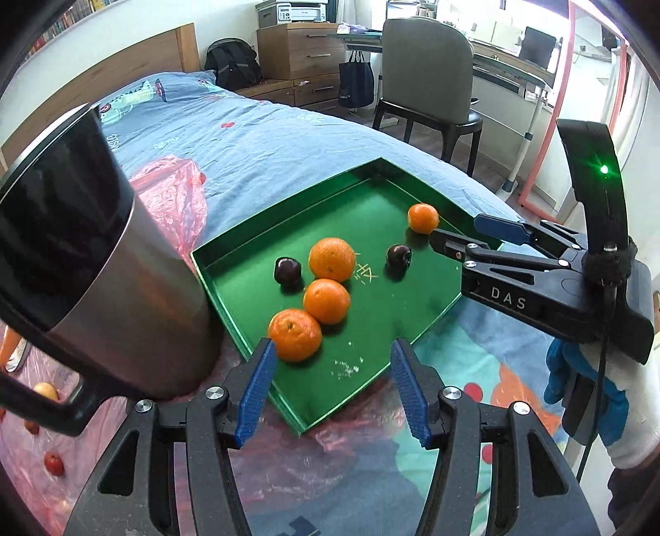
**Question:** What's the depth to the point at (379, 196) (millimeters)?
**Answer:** About 341 mm.

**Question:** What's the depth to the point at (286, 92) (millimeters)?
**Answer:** About 1275 mm.

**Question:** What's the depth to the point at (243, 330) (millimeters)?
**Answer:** About 235 mm.

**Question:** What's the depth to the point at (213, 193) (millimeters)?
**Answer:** About 354 mm.

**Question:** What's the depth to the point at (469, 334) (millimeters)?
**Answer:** About 225 mm.

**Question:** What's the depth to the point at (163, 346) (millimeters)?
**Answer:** About 155 mm.

